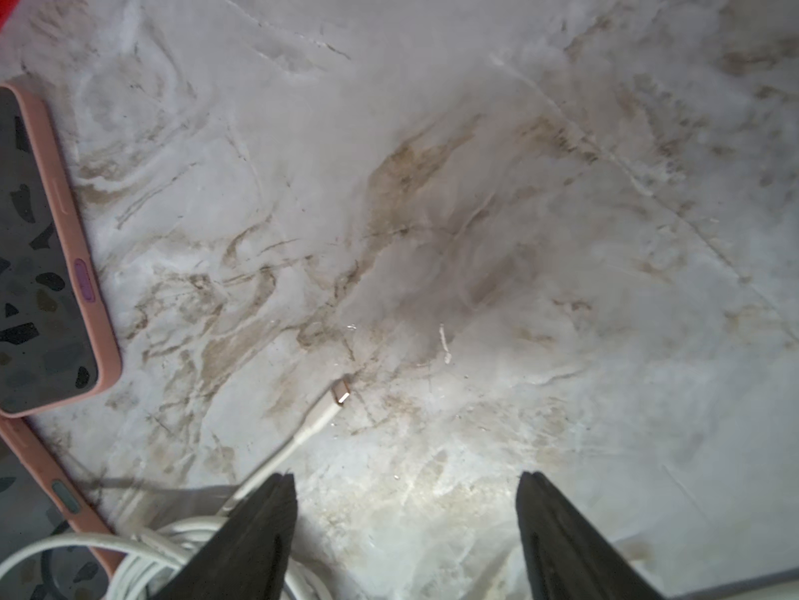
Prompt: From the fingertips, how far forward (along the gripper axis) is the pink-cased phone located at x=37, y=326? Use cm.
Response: roughly 8.3 cm

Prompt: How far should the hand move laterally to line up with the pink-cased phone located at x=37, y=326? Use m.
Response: 0.191 m left

